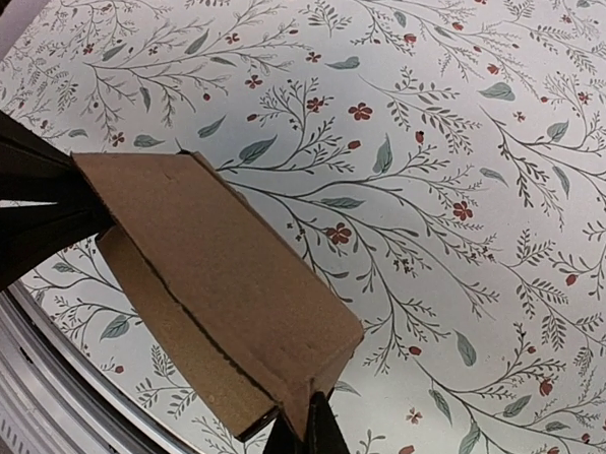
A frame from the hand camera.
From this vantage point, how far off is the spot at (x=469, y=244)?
Roughly 21.8 centimeters
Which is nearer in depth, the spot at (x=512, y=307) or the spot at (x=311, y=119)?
The spot at (x=512, y=307)
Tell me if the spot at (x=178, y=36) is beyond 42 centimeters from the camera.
No
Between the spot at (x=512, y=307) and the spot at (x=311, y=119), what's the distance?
Roughly 20.0 centimeters
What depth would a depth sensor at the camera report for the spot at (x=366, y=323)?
Roughly 21.5 centimeters
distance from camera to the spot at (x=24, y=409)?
Roughly 22.5 centimeters
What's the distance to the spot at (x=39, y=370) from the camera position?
Roughly 23.4 centimeters
